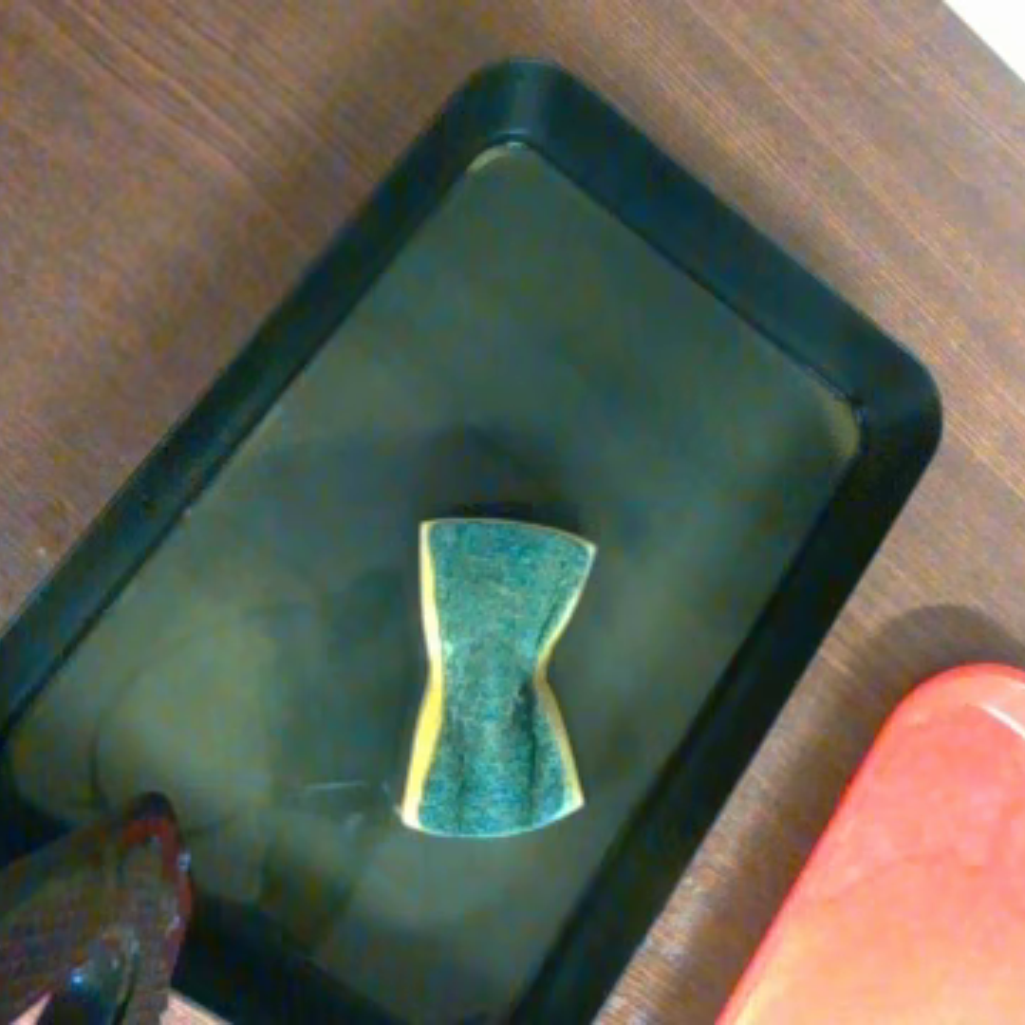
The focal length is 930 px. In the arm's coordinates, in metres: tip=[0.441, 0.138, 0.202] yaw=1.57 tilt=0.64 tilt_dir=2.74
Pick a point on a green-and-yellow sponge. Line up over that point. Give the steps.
Green-and-yellow sponge: pixel (499, 679)
Going straight down, the gripper lands at: (471, 704)
Gap right in the image ~ 0.008 m
Gap up in the image ~ 0.007 m
Image right, in the arm's axes = (cos(yaw), sin(yaw)) = (cos(1.57), sin(1.57)) = (0.001, 1.000)
Image up, in the arm's axes = (-sin(yaw), cos(yaw)) = (-1.000, 0.001)
Move = gap right * image right + gap up * image up = 0.008 * (0.001, 1.000) + 0.007 * (-1.000, 0.001) = (-0.007, 0.008) m
Goal = tip + move = (0.441, 0.138) + (-0.007, 0.008) = (0.434, 0.146) m
Length of the move = sqrt((-0.007)**2 + 0.008**2) = 0.011 m
Already lined up (within 0.02 m)? 0.011 < 0.02, so yes
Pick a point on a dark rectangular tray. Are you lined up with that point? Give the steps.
Dark rectangular tray: pixel (676, 374)
Going straight down, the gripper lands at: (471, 704)
Gap right in the image ~ 0.070 m
Gap up in the image ~ 0.112 m
Image right, in the arm's axes = (cos(yaw), sin(yaw)) = (cos(1.57), sin(1.57)) = (0.001, 1.000)
Image up, in the arm's axes = (-sin(yaw), cos(yaw)) = (-1.000, 0.001)
Move = gap right * image right + gap up * image up = 0.070 * (0.001, 1.000) + 0.112 * (-1.000, 0.001) = (-0.112, 0.070) m
Goal = tip + move = (0.441, 0.138) + (-0.112, 0.070) = (0.329, 0.208) m
Length of the move = sqrt((-0.112)**2 + 0.070**2) = 0.132 m
Lined up (within 0.02 m)? 0.132 >= 0.02, so no
